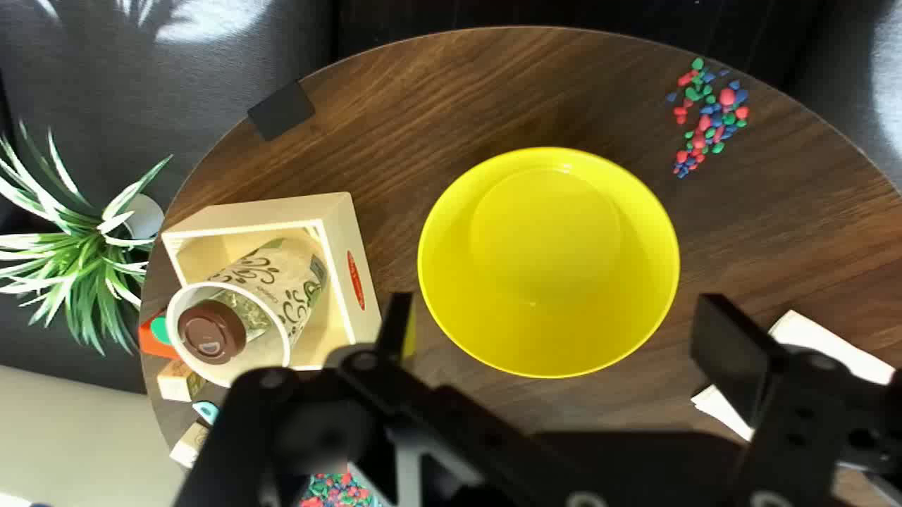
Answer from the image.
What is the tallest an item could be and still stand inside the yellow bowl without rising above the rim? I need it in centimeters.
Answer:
6.1
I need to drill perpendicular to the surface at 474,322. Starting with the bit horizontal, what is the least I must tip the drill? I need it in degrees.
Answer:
19
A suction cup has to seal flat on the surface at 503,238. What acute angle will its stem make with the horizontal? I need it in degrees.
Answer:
88
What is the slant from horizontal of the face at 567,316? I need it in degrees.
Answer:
66
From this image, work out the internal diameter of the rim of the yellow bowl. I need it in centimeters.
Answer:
16.6
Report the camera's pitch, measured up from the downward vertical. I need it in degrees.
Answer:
27
